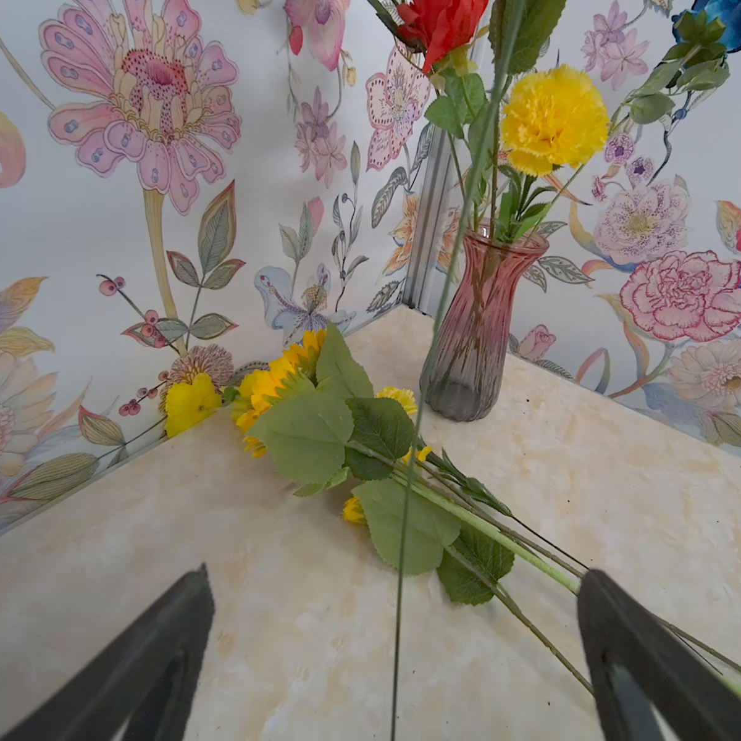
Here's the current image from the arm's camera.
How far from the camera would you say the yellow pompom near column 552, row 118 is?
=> 10.6 inches
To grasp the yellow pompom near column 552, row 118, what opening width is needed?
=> 2.7 inches
